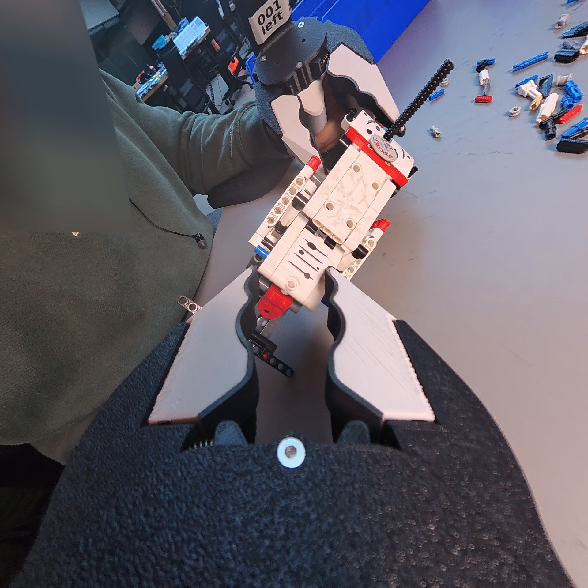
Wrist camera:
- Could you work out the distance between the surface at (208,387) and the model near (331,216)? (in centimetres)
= 11.5
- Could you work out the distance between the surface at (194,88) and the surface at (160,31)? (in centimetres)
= 230.6
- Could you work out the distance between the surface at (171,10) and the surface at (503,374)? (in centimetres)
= 630.1
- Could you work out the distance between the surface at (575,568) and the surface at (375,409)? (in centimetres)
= 11.6
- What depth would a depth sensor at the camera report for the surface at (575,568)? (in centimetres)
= 9.3
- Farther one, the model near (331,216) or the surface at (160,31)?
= surface at (160,31)
